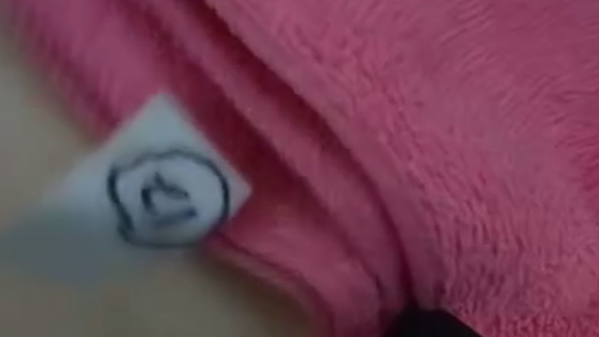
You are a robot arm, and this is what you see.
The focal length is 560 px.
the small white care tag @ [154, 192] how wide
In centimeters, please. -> 2 cm.
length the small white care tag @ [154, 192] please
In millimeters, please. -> 35 mm.
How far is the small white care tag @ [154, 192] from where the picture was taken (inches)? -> 4 in.
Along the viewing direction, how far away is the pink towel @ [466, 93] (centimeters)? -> 13 cm.
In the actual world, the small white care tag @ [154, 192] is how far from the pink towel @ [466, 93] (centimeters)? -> 7 cm.
